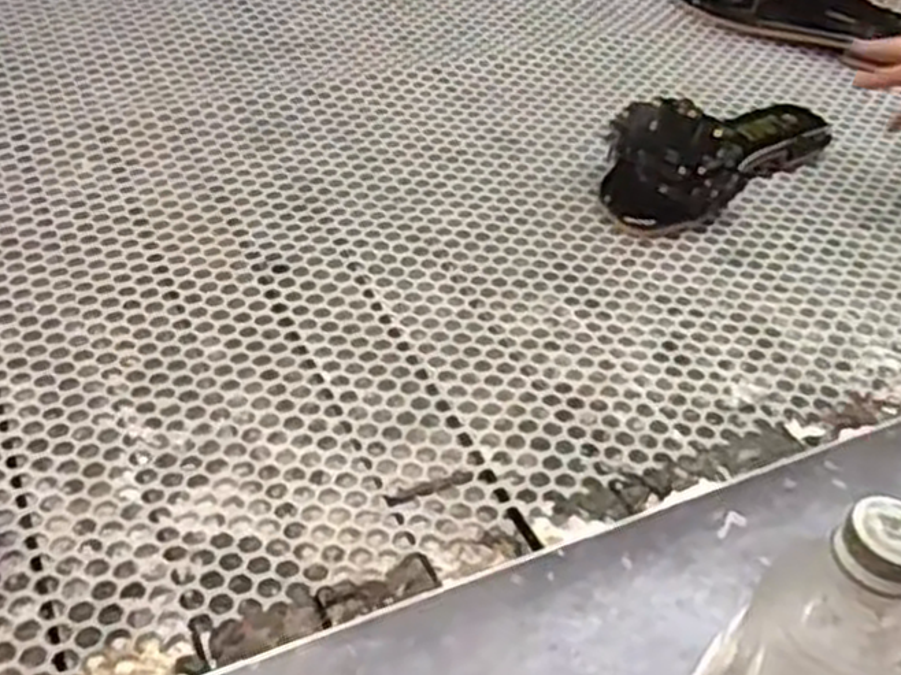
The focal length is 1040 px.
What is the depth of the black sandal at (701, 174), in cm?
87.7
